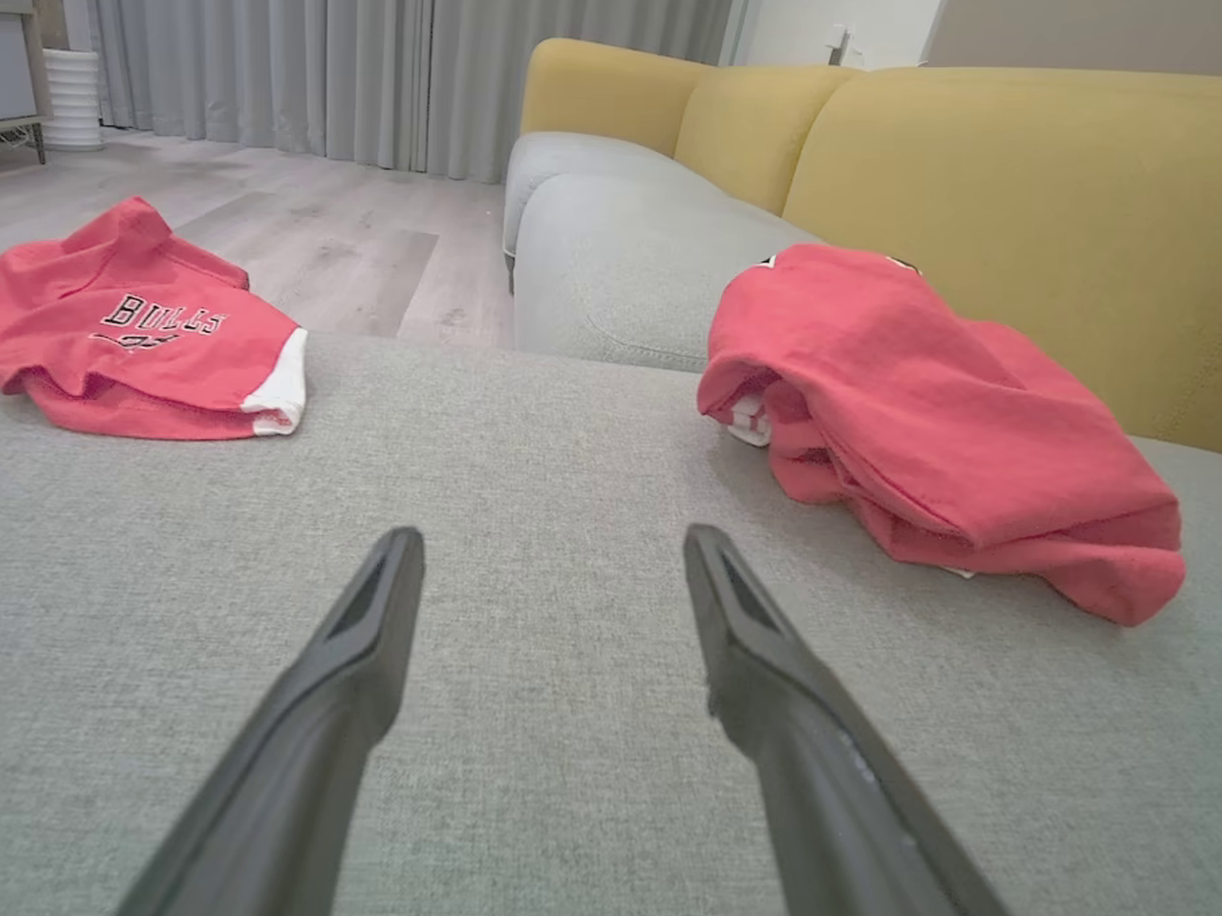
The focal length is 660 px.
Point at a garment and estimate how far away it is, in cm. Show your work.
Position in the image: (930, 426)
Endpoints: (720, 303), (1181, 582)
Span in the image = √((1181 − 720)² + (582 − 303)²) = 539 px
Real span ≈ 20.4 cm
Distance from the camera = focal length × real span / span in the image = 660 × 20.4 / 539 = 25.0 cm
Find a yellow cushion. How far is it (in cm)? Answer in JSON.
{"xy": [1158, 217], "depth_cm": 66.6}
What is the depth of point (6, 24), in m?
2.01
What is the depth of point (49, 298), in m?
0.36
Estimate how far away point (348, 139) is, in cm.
329.8
